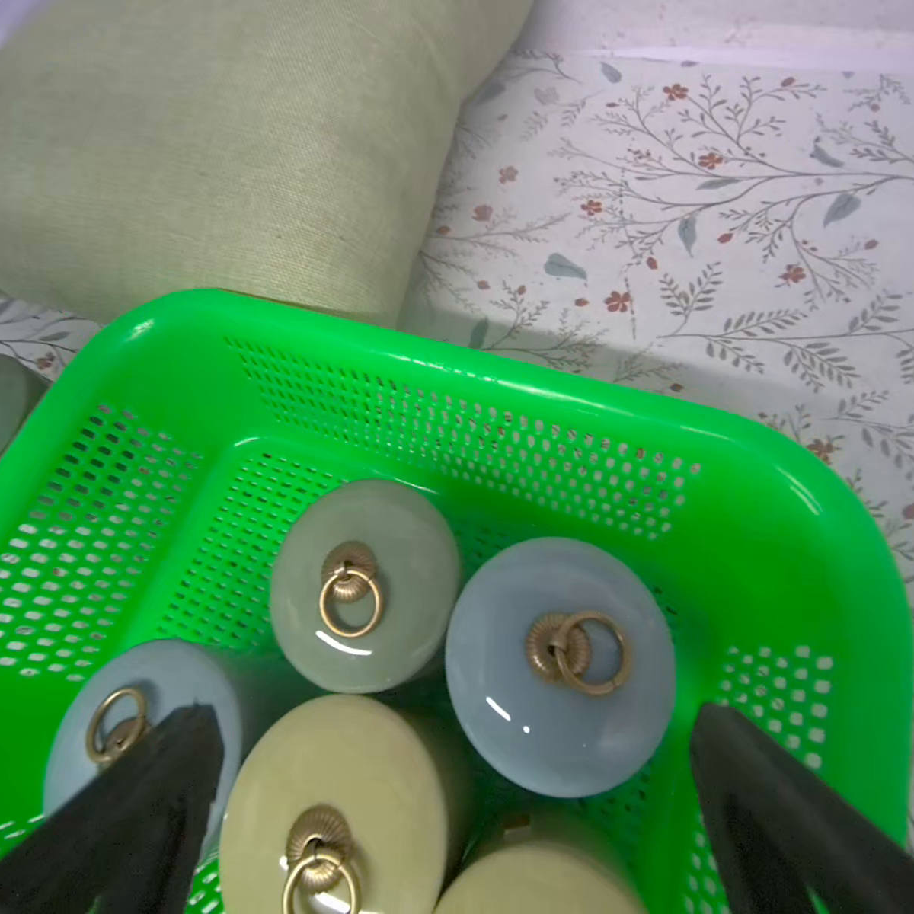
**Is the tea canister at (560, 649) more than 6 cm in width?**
yes

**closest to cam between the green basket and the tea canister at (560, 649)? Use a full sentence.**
Of the green basket and the tea canister at (560, 649), nearest the camera position is the tea canister.

